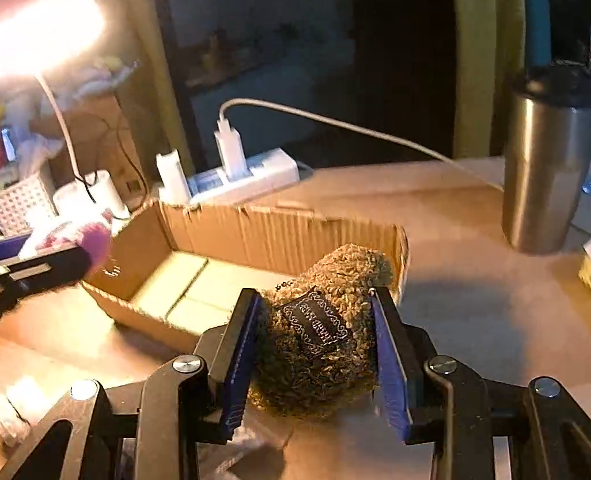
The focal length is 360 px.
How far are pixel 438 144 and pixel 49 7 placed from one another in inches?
36.62

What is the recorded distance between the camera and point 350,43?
2.325ft

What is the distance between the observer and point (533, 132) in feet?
0.733

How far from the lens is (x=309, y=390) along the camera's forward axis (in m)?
0.107

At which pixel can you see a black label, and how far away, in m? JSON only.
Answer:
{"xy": [318, 335], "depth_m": 0.110}

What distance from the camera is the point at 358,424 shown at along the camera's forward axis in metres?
0.212

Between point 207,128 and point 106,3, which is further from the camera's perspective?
point 207,128

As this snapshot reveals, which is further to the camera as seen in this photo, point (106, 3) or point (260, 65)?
point (260, 65)

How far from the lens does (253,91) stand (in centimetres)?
71.6

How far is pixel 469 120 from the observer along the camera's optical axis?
774mm

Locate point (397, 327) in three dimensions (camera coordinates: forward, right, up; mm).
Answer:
(97, 29, -26)

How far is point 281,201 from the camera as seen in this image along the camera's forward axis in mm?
451

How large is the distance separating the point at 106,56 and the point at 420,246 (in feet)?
1.742

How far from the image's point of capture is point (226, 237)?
0.340 m

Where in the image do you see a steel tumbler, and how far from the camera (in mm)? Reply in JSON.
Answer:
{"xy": [542, 167], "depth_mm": 234}

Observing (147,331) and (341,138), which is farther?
(341,138)

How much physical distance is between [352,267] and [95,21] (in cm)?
30.9

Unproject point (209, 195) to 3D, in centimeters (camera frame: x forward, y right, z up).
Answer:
(44.0, -10.9, 5.5)

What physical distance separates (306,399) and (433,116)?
0.903 meters

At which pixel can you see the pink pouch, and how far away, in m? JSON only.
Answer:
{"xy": [83, 240], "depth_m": 0.155}
